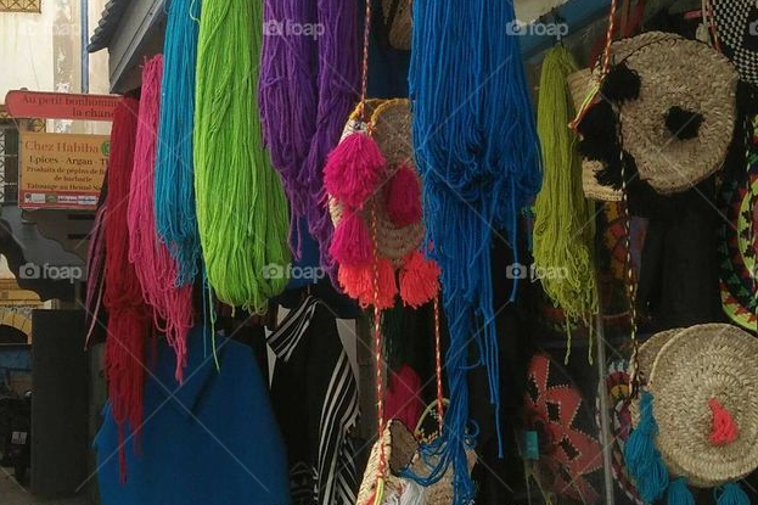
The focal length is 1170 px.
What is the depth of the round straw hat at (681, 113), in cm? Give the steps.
Endpoints: (673, 33), (673, 195)
Physical size ~ 33.3 cm
Size in pixels = 195 - 33 = 162 px
Distance = focal length * physical size / size in pixels = 1170 * 33.3 / 162 = 240.5 cm
